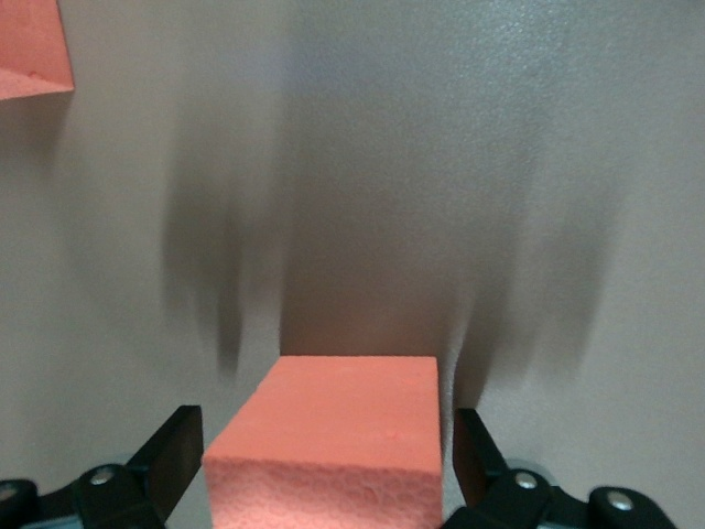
The horizontal offset in the image from the tool tip to the orange block seen at (332, 442) is 0.4 cm right.
Seen from the camera, the orange block seen at (332, 442) lies at a depth of 10.7 cm.
